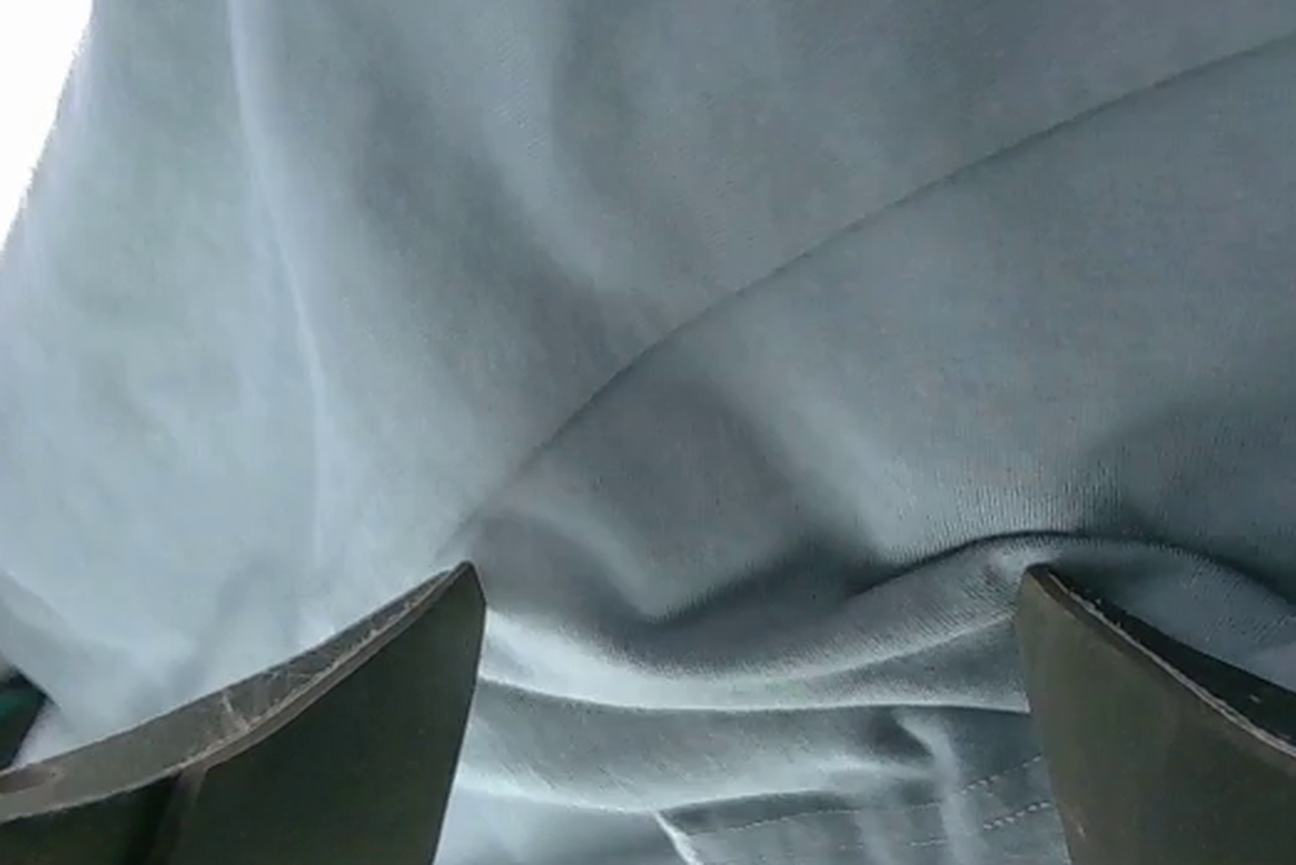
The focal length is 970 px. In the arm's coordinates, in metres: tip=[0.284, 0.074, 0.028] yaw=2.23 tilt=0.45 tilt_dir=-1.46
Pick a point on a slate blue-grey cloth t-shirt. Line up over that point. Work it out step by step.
Slate blue-grey cloth t-shirt: pixel (761, 259)
Going straight down, the gripper lands at: (754, 583)
Error right in the picture ≈ -0.001 m
Error up in the picture ≈ 0.050 m
Picture right, in the arm's axes = (cos(yaw), sin(yaw)) = (cos(2.23), sin(2.23)) = (-0.612, 0.790)
Picture up, in the arm's axes = (-sin(yaw), cos(yaw)) = (-0.790, -0.612)
Move = error right * picture right + error up * picture up = -0.001 * (-0.612, 0.790) + 0.050 * (-0.790, -0.612) = (-0.039, -0.031) m
Target = tip + move = (0.284, 0.074) + (-0.039, -0.031) = (0.245, 0.043) m
Length of the move = sqrt((-0.039)^2 + (-0.031)^2) = 0.050 m
Lined up already (within 0.02 m)? 0.050 >= 0.02, so no
